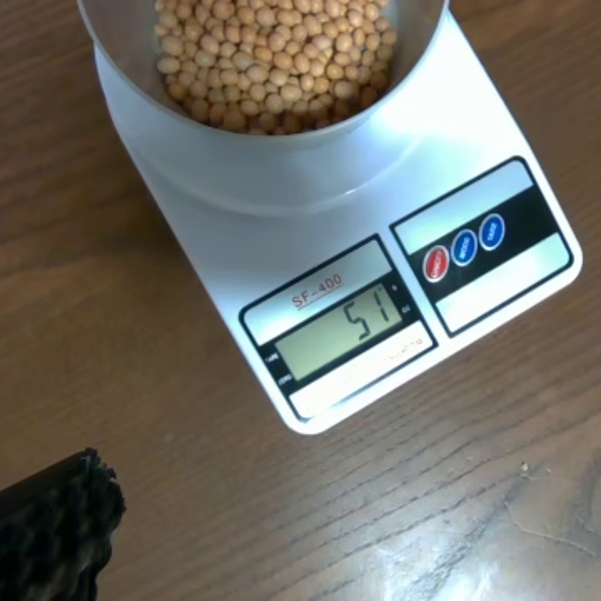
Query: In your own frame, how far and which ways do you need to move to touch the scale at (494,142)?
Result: Right: 53 millimeters, up: 30 millimeters, forward: 173 millimeters.
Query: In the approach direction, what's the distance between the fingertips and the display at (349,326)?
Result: 131 millimeters.
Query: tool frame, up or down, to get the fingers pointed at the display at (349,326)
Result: Down.
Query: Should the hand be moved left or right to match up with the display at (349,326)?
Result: Left.
